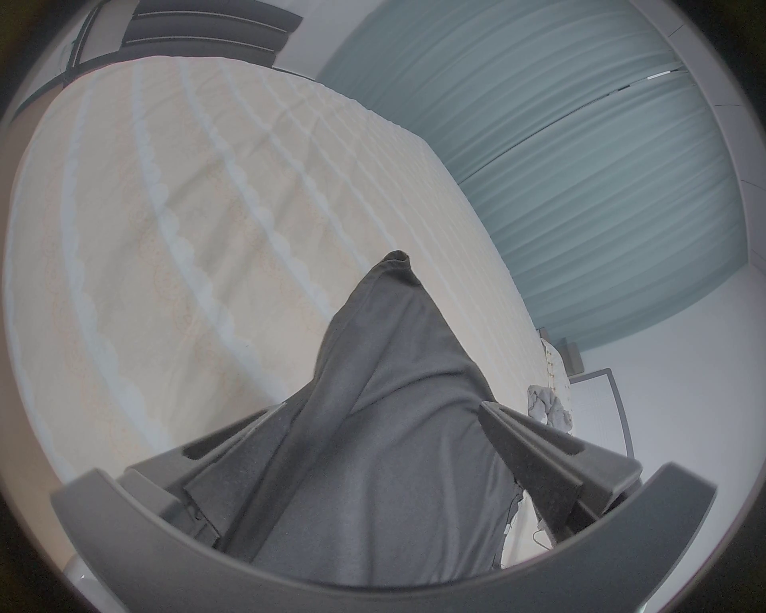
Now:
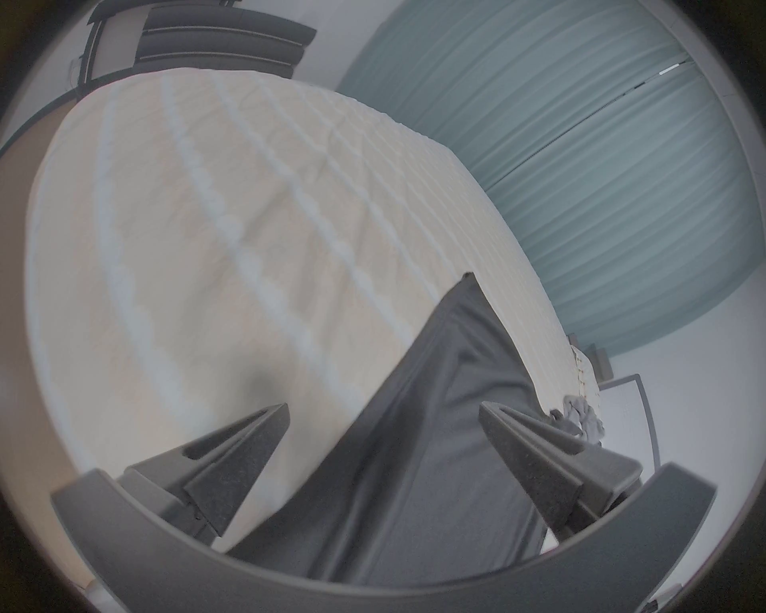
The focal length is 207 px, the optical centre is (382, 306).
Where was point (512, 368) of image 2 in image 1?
[460, 351]
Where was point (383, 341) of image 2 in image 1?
[291, 303]
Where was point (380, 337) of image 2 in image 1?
[287, 299]
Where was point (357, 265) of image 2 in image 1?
[275, 230]
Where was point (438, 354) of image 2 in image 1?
[355, 322]
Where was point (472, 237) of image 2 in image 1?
[429, 220]
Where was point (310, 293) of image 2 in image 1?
[219, 252]
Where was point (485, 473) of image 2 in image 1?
[418, 458]
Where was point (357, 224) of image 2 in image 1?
[284, 193]
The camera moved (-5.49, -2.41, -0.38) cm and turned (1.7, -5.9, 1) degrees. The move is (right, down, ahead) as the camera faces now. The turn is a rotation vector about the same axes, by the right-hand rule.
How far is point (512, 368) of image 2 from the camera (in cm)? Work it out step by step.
Same point in image 1: (460, 351)
Lens distortion: too large to triangulate
Depth ~ 27.8 cm
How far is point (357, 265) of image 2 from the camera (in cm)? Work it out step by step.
Same point in image 1: (275, 230)
Lens distortion: too large to triangulate
Depth ~ 17.4 cm
